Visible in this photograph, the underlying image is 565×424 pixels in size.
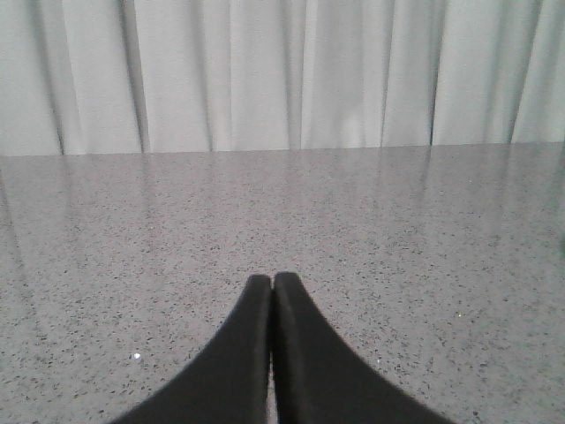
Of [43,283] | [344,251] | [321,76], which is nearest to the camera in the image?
[43,283]

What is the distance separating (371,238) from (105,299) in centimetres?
23.7

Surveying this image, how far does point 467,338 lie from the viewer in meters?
0.276

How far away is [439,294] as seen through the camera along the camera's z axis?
322 mm

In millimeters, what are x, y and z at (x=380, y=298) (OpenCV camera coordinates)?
(82, 77, 319)

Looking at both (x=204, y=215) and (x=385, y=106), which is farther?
(x=385, y=106)

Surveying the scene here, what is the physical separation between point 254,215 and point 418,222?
0.557ft

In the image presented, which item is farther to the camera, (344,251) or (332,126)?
(332,126)

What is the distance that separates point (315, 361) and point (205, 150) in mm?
667

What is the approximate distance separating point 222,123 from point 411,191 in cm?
33.5

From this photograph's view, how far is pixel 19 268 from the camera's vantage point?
1.213 ft

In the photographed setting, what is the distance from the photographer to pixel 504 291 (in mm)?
325

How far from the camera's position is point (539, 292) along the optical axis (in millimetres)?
322

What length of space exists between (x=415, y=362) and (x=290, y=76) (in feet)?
1.758

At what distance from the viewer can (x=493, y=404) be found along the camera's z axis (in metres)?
0.228

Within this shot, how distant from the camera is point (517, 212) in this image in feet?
1.518

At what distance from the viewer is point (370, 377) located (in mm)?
70

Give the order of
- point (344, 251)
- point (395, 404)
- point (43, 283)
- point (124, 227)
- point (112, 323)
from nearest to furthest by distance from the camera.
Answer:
point (395, 404), point (112, 323), point (43, 283), point (344, 251), point (124, 227)

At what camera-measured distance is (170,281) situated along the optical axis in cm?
34.5

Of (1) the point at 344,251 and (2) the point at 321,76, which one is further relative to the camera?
(2) the point at 321,76

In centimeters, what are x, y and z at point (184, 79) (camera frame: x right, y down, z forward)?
(-13.3, -17.8, 68.3)

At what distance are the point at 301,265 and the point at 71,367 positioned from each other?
0.183 metres

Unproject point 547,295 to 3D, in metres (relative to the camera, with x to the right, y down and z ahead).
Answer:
(0.204, 0.075, 0.319)
